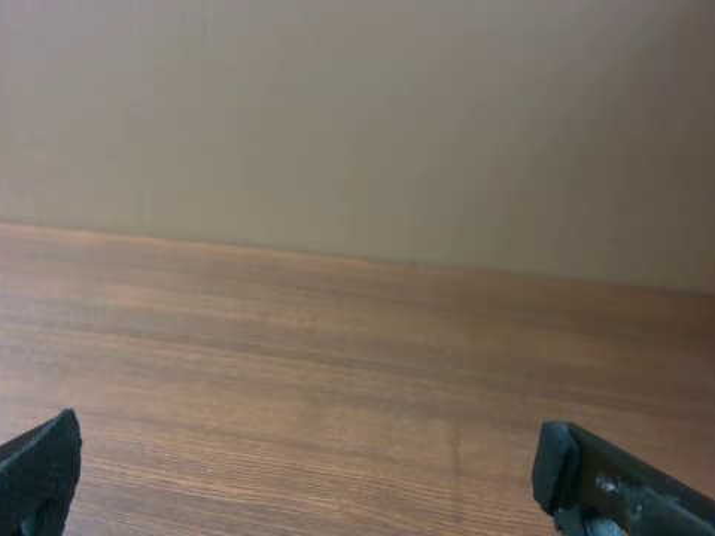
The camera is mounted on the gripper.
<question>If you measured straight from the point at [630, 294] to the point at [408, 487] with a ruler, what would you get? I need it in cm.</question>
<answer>That's roughly 44.0cm.</answer>
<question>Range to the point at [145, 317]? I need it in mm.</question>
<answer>Roughly 460mm from the viewpoint.</answer>
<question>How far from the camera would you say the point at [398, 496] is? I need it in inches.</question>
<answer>About 12.1in from the camera.</answer>
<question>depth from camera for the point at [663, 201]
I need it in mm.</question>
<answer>The depth is 598mm.</answer>
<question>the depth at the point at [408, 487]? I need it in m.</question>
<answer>About 0.315m.</answer>
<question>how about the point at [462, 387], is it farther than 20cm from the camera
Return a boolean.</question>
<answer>True</answer>
